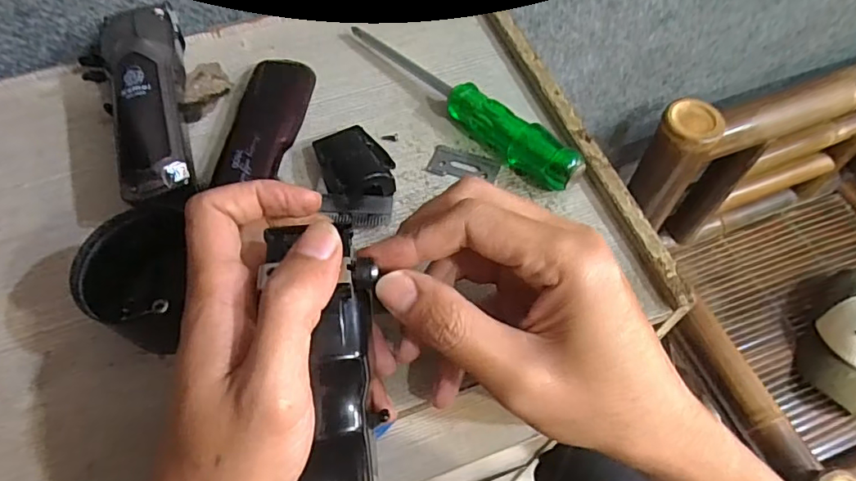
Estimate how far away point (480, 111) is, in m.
0.326
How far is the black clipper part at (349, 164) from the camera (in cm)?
31.5
